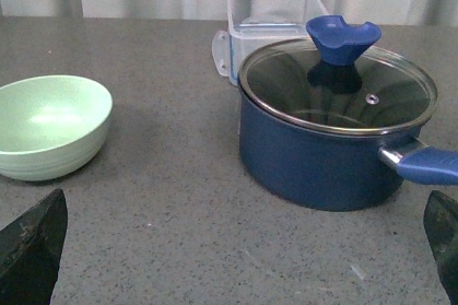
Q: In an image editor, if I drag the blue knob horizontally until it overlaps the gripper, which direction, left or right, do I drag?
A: left
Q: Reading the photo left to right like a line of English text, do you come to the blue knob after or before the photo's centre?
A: after
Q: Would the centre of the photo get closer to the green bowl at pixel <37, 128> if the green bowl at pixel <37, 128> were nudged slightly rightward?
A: yes
